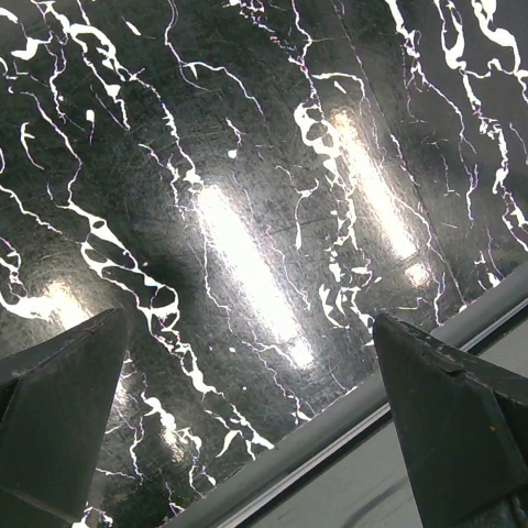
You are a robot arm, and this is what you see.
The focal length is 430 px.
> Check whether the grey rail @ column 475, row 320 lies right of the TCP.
yes
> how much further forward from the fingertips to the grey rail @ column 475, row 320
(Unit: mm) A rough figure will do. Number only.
116
